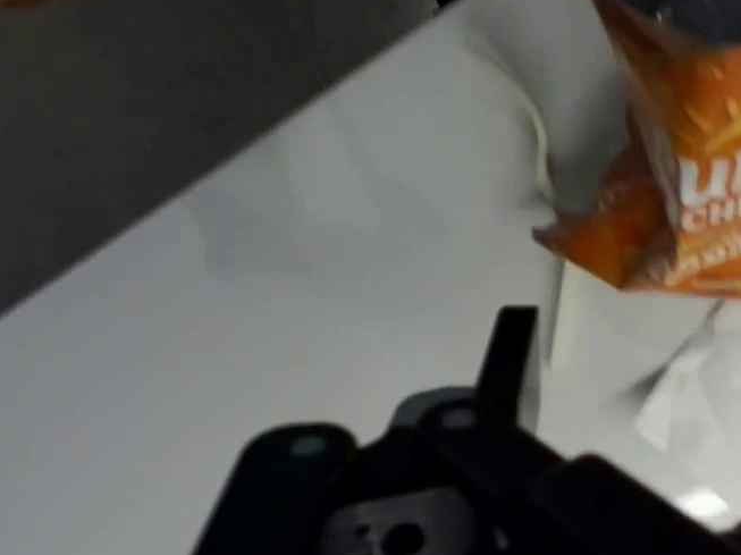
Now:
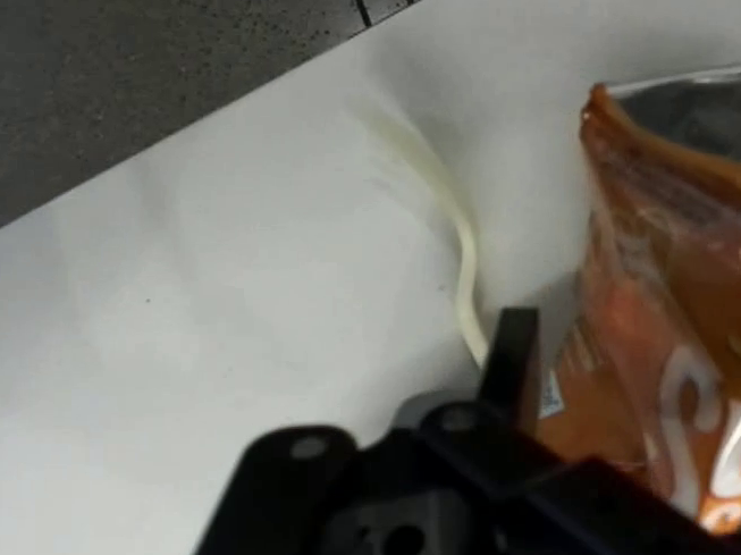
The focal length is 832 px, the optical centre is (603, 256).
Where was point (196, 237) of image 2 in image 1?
[369, 139]
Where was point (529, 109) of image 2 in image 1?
[573, 38]
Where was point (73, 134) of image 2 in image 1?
[206, 92]
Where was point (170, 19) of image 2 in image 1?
out of view
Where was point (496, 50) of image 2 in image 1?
[549, 1]
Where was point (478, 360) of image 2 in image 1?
[552, 205]
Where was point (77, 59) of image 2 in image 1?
[204, 26]
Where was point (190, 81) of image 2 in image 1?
[299, 37]
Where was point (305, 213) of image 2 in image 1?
[436, 118]
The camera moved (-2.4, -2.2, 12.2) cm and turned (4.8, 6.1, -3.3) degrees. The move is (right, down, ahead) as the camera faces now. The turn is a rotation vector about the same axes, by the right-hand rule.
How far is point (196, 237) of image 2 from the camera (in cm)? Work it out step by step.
Same point in image 1: (369, 139)
Lens distortion: small
With the camera's turn undone = (369, 139) rotated by (-4.8, -6.1, 3.3) degrees = (278, 190)
Parallax in x = 278 - 196 = 82 px
Pixels from centre = 278 - 603 = -325 px
Depth = (focal length · move right - pixels from centre · move ahead) / parallax = (832 · (-2.4) - (-325) · 12.2) / 82 = (-1996.8 - (-3965)) / 82 = 1968.2 / 82 = 24.0 cm
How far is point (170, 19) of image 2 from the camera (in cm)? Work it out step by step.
Same point in image 1: out of view, so can't triangulate
Depth ≈ 112.3 cm
